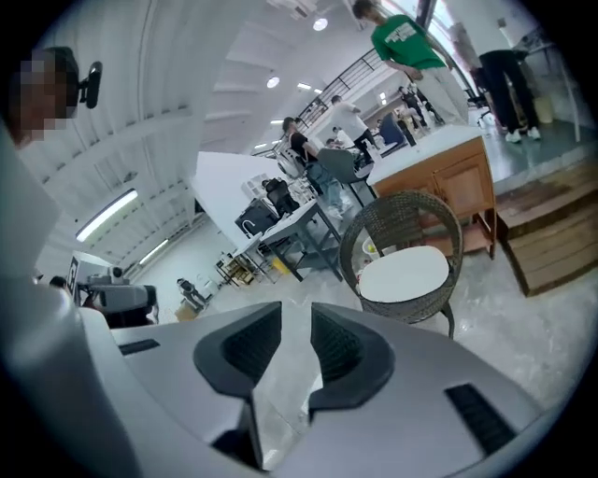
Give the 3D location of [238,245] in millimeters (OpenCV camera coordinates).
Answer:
(-1341, 193, 3055)

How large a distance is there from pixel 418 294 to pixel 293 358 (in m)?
1.057

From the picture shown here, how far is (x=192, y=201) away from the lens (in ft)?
11.252

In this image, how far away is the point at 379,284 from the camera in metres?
0.580

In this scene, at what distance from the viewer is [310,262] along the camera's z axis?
5.634ft

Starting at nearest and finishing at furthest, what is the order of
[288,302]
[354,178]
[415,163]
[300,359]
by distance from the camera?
1. [415,163]
2. [300,359]
3. [354,178]
4. [288,302]

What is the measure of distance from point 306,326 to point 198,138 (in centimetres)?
301.9

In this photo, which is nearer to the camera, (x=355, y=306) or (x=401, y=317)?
(x=401, y=317)

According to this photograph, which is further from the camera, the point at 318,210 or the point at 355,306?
the point at 318,210

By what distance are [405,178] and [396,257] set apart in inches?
15.25

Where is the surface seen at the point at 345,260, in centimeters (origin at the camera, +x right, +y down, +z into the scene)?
(24.3, 12.6, 70.3)

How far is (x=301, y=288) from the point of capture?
5.637ft

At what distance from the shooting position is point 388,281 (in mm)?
558

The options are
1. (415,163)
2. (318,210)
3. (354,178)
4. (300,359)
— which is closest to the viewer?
(415,163)

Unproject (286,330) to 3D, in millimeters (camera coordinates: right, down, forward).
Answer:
(-118, 945, 1274)

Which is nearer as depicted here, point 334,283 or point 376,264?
point 376,264

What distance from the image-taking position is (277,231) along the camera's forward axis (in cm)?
142.4

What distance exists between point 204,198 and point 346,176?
3.159 meters

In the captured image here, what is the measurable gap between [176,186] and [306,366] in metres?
4.000

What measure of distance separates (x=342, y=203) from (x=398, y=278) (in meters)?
1.473

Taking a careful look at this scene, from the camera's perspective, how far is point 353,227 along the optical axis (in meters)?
0.736

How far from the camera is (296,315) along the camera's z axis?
1373 millimetres

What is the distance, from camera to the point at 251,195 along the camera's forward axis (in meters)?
4.096
